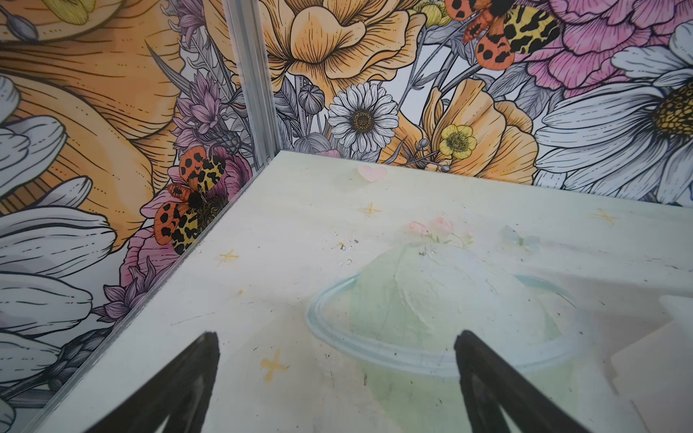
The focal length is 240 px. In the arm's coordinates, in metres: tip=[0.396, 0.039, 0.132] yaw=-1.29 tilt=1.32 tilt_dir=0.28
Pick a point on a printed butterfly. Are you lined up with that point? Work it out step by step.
Printed butterfly: pixel (181, 220)
Going straight down, the gripper lands at: (340, 421)
Gap right in the picture ≈ -0.219 m
Gap up in the picture ≈ 0.207 m
Picture right, in the arm's axes = (cos(yaw), sin(yaw)) = (cos(-1.29), sin(-1.29)) = (0.277, -0.961)
Picture up, in the arm's axes = (-sin(yaw), cos(yaw)) = (0.961, 0.277)
Move = gap right × picture right + gap up × picture up = -0.219 × (0.277, -0.961) + 0.207 × (0.961, 0.277) = (0.138, 0.268) m
Target = tip + move = (0.396, 0.039) + (0.138, 0.268) = (0.534, 0.307) m
Length of the move = √(0.138² + 0.268²) = 0.301 m
Lined up (within 0.02 m)? 0.301 ≥ 0.02, so no
